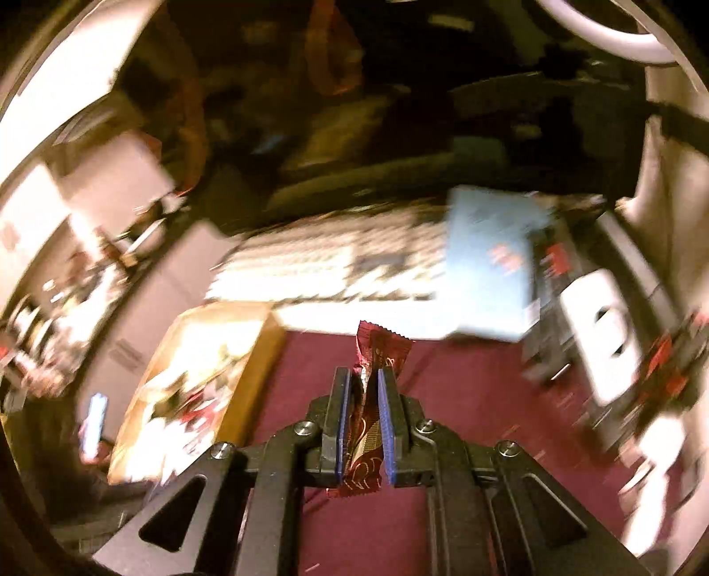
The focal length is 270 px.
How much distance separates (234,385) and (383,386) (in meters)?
0.193

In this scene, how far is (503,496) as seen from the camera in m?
0.047

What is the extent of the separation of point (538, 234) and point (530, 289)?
67 mm

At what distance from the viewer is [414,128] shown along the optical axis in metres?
0.243

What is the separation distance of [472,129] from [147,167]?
71.72 inches

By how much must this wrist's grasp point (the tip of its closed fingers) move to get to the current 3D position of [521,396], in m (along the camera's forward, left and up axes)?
(0.037, -0.115, -0.033)

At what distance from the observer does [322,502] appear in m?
0.164

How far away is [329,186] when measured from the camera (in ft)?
1.121

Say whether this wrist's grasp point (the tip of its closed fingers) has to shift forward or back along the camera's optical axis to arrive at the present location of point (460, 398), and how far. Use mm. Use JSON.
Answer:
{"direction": "forward", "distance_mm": 58}

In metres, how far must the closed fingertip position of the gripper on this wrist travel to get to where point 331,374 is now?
0.131

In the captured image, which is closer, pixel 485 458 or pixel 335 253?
pixel 485 458

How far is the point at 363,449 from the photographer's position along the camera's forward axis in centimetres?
10.2

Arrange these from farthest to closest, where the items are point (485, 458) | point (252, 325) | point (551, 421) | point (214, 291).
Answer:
point (214, 291) > point (252, 325) > point (551, 421) > point (485, 458)

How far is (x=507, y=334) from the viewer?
192 millimetres

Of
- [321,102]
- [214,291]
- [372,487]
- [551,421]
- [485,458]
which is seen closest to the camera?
[485,458]

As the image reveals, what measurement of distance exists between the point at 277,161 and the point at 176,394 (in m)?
0.332

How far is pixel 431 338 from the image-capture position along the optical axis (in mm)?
234

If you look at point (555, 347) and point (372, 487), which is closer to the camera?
point (372, 487)

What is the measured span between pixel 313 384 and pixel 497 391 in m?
0.164

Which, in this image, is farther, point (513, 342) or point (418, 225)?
point (418, 225)

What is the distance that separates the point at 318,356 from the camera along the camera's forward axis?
0.271 m

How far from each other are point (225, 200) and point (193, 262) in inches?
33.05

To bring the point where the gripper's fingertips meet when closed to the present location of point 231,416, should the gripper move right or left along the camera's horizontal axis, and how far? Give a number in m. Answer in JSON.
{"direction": "left", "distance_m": 0.122}

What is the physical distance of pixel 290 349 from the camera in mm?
292

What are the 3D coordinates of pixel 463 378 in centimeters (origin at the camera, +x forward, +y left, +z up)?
(19.8, -7.9, -6.0)

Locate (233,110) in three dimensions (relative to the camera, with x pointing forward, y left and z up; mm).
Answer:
(258, 165, 246)

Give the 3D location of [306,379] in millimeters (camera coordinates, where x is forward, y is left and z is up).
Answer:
(257, 54, -77)
